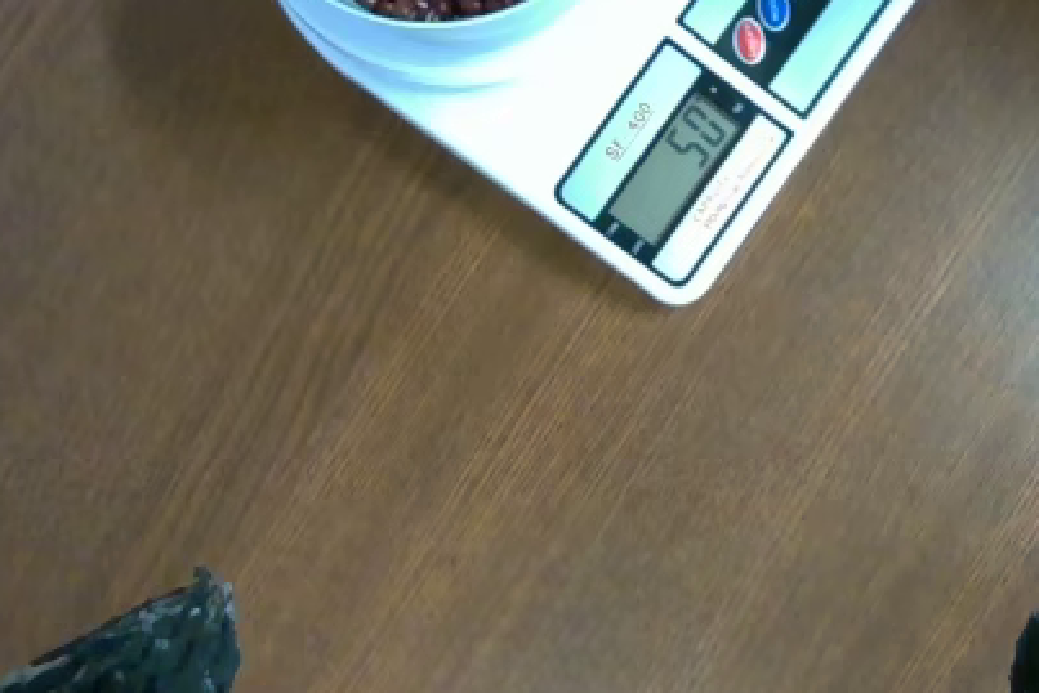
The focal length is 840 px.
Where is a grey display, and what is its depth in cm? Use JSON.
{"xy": [702, 135], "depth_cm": 29.0}
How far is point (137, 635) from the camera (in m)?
0.08
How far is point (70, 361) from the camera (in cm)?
31.1
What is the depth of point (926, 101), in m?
0.31
